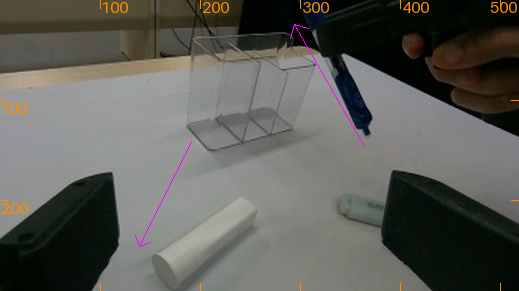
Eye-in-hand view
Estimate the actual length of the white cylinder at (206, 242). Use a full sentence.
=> In the real world, the longest dimension of the white cylinder at (206, 242) is about 0.09 m.
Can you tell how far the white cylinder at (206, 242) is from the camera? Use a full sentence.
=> The distance from the camera to the white cylinder at (206, 242) is 0.21 m.
